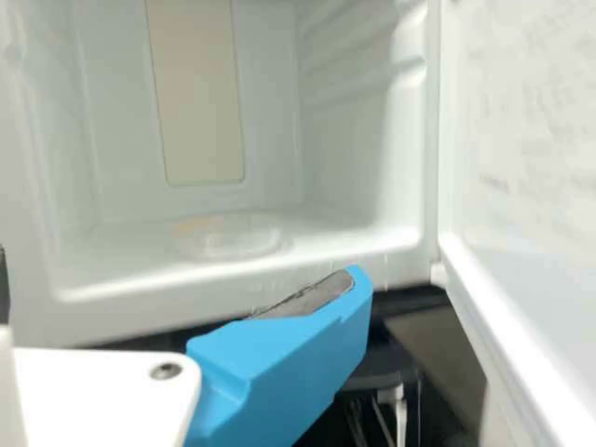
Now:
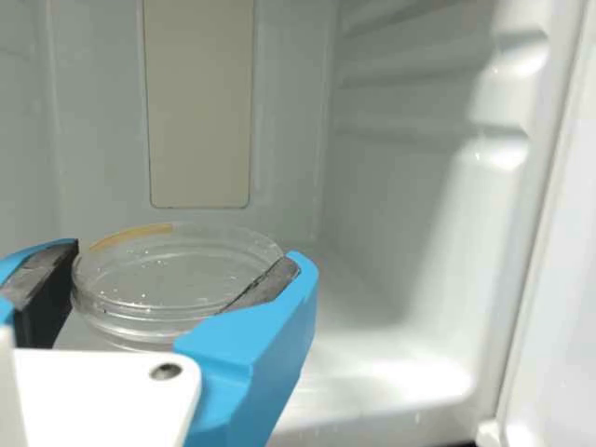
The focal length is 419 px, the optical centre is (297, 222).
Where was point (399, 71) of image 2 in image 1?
[344, 48]
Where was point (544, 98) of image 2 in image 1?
[431, 34]
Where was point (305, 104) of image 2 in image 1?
[280, 92]
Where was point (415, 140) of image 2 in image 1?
[362, 90]
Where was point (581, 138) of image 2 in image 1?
[456, 53]
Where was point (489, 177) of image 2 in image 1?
[408, 94]
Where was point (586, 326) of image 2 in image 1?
[478, 167]
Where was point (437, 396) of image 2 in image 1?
[397, 245]
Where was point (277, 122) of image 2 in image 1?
[259, 108]
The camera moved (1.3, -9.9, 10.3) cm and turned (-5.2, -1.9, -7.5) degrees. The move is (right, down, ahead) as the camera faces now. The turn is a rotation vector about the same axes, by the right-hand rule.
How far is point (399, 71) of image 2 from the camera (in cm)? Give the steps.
Match in image 1: (344, 48)
Lens distortion: small
Corrected for the turn = (344, 48) rotated by (5.2, 1.9, 7.5) degrees = (386, 10)
Disparity in y = 10 - 71 = -61 px
Pixels from centre = 10 - 222 = -212 px
Depth = (focal length * move down - pixels from centre * move ahead) / disparity = (419 * (-9.9) - (-212) * 10.3) / (-61) = (-4148.1 - (-2183.6)) / (-61) = -1964.5 / (-61) = 32.2 cm
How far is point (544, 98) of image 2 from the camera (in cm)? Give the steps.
Match in image 1: (431, 34)
Lens distortion: small
Corrected for the turn = (431, 34) rotated by (5.2, 1.9, 7.5) degrees = (480, 5)
Disparity in y = 5 - 98 = -93 px
Pixels from centre = 5 - 222 = -217 px
Depth = (focal length * move down - pixels from centre * move ahead) / disparity = (419 * (-9.9) - (-217) * 10.3) / (-93) = (-4148.1 - (-2235.1)) / (-93) = -1913 / (-93) = 20.6 cm
